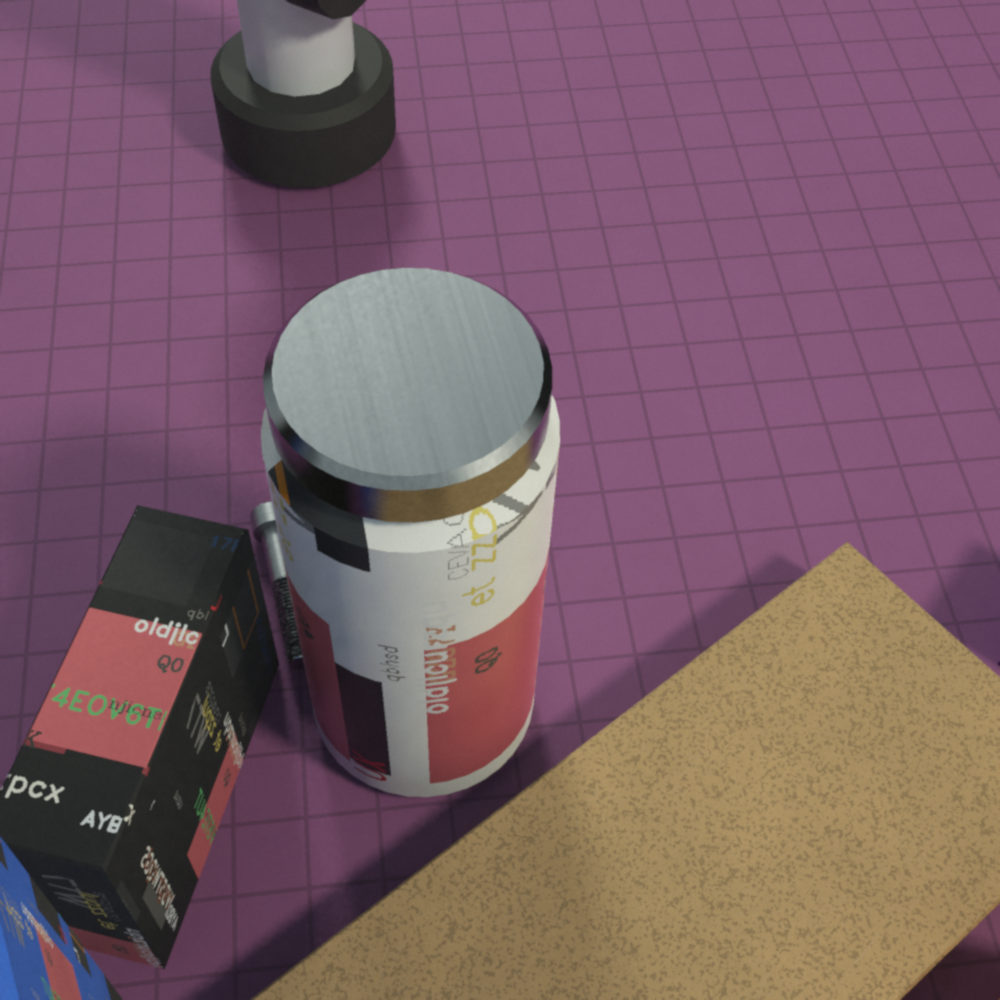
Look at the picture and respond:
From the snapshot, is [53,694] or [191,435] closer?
[53,694]

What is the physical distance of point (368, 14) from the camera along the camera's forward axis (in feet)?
1.91

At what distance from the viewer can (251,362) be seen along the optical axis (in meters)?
0.47

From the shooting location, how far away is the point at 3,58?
22.06 inches

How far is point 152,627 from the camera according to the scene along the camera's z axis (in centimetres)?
32.7

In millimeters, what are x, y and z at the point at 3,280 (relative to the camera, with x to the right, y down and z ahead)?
(-178, -79, 490)

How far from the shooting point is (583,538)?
0.43m

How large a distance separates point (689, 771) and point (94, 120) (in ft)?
1.16

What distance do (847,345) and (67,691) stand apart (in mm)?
295

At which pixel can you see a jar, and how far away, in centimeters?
[414, 519], 26.8 centimeters

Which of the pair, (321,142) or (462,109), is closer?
(321,142)

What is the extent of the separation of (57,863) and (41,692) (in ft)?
0.36

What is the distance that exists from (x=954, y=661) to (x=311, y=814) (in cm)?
18.5

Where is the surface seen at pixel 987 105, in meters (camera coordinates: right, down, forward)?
(0.200, -0.162, 0.559)

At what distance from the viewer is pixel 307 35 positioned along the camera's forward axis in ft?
1.57

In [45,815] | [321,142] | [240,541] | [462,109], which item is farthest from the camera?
[462,109]

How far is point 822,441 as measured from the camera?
0.46m

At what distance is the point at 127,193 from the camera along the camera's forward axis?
1.696 ft
